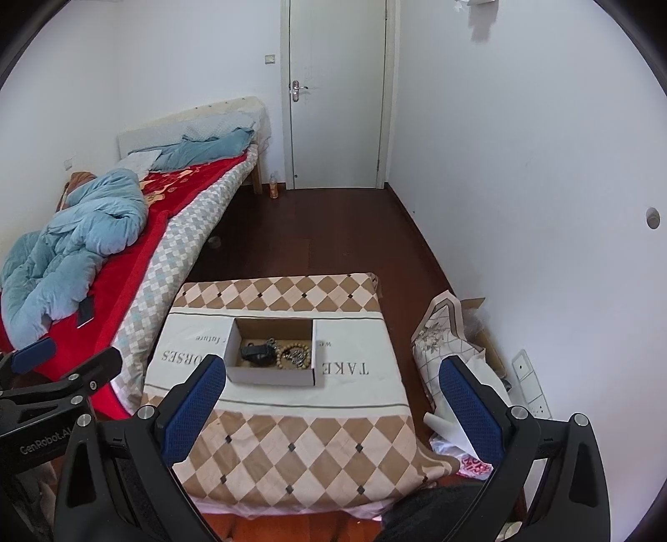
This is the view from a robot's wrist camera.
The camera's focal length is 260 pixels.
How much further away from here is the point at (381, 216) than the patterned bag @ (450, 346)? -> 1.10 meters
